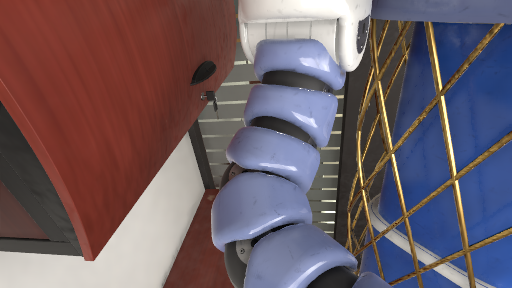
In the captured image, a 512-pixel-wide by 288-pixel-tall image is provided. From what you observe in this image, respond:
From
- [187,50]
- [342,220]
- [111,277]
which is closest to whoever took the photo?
[187,50]

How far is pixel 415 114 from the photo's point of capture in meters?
0.448

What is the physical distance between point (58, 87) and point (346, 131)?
1135 millimetres

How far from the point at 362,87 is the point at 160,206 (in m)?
0.982

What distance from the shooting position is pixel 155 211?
3.332ft

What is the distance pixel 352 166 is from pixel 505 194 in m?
0.920

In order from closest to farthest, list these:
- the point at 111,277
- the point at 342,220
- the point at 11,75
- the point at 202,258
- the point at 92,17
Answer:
the point at 11,75, the point at 92,17, the point at 111,277, the point at 202,258, the point at 342,220

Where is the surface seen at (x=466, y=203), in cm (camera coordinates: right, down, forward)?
(36.0, 10.2, 43.4)

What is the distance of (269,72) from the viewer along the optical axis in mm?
340

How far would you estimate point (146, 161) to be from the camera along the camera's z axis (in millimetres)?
411

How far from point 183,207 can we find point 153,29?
3.307 feet

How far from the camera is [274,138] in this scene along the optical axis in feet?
0.960

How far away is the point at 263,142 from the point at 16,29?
23.9cm

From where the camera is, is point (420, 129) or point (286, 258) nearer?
point (286, 258)

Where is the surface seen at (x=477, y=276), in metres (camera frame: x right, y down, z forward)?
(0.413, 0.247, 0.474)

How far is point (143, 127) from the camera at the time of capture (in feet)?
1.257

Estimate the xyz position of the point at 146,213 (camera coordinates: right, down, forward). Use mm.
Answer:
(-412, 262, 957)

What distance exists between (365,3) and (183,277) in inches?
44.24

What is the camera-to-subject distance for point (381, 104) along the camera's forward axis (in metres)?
0.438

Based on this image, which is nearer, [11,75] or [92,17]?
[11,75]

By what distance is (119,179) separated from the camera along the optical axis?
34.1 cm

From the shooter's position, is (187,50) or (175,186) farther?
(175,186)

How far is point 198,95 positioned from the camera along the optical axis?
2.041ft
